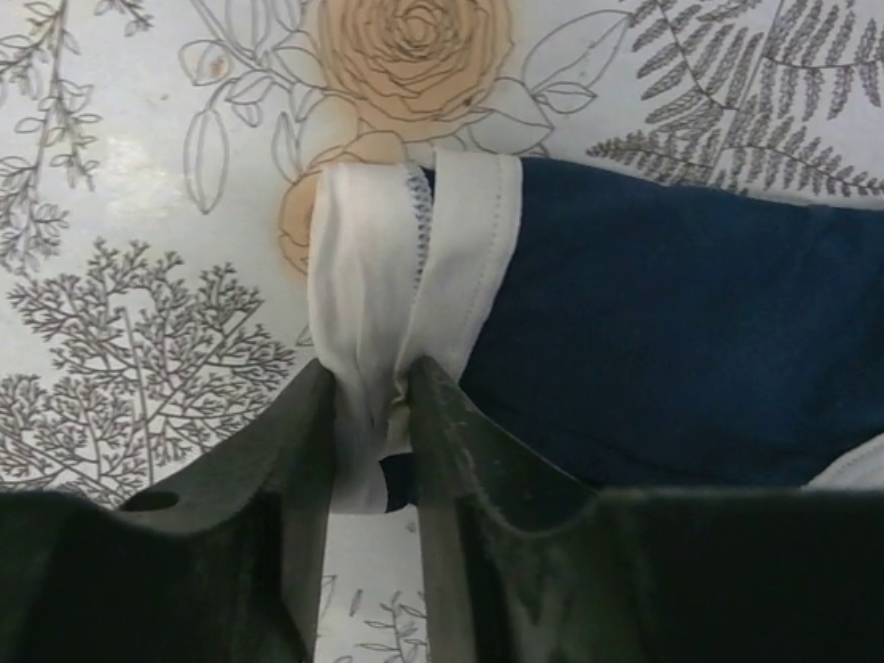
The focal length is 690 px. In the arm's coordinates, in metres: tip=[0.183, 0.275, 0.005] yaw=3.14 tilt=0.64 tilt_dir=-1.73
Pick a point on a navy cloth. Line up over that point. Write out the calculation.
Navy cloth: pixel (714, 329)
Where the gripper would land: (372, 373)
Offset right in the picture ≈ 0.075 m
Offset up in the picture ≈ 0.008 m
Picture right, in the arm's axes = (cos(yaw), sin(yaw)) = (cos(3.14), sin(3.14)) = (-1.000, 0.002)
Picture up, in the arm's axes = (-sin(yaw), cos(yaw)) = (-0.002, -1.000)
Move = offset right × picture right + offset up × picture up = 0.075 × (-1.000, 0.002) + 0.008 × (-0.002, -1.000) = (-0.075, -0.008) m
Target = tip + move = (0.183, 0.275) + (-0.075, -0.008) = (0.108, 0.267) m
Length of the move = √((-0.075)² + (-0.008)²) = 0.075 m
Lined up before the move (within 0.02 m)? 0.075 ≥ 0.02, so no
